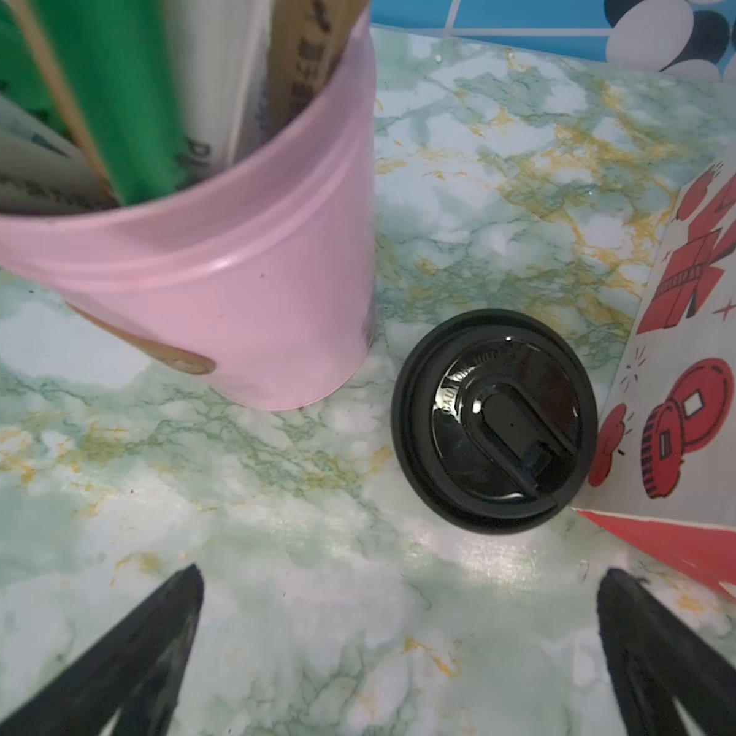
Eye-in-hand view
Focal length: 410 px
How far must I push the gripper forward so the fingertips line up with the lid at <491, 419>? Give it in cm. Approximately 7.4 centimetres.
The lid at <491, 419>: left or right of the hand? I'm going with right.
